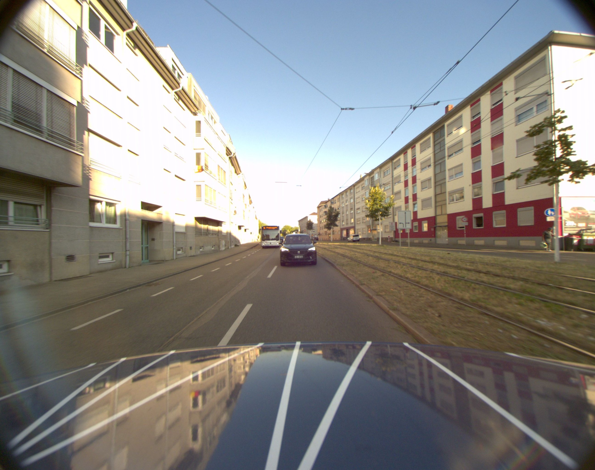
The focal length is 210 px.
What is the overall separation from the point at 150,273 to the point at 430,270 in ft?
38.4

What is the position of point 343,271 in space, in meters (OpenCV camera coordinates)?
(1.76, 1.37, 8.29)

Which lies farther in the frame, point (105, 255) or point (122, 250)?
point (122, 250)

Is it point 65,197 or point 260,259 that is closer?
point 65,197

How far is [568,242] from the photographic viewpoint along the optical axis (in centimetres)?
1508

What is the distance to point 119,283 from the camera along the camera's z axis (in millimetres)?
7678

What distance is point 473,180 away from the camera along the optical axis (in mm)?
22272

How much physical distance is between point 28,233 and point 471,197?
31.9 m

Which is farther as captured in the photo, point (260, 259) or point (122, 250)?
point (260, 259)

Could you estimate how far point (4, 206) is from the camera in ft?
20.4

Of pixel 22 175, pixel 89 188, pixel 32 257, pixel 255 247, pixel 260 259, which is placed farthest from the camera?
pixel 255 247

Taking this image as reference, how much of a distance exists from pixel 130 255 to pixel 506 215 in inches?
1140

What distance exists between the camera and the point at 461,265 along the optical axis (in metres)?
8.57

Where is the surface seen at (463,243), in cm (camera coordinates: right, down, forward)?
(1872, 74, 2379)

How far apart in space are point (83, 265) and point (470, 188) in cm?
3136

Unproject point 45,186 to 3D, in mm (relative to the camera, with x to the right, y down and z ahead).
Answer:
(-8499, -1701, 7015)

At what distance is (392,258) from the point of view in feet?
36.9

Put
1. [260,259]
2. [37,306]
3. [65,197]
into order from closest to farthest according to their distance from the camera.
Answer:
1. [37,306]
2. [65,197]
3. [260,259]

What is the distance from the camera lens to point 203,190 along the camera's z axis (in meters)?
17.3

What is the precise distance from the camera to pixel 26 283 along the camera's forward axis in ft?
21.6

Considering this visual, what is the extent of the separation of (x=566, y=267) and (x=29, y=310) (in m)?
16.3

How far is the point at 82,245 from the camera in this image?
27.1 feet

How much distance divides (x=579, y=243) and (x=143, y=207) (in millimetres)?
29634
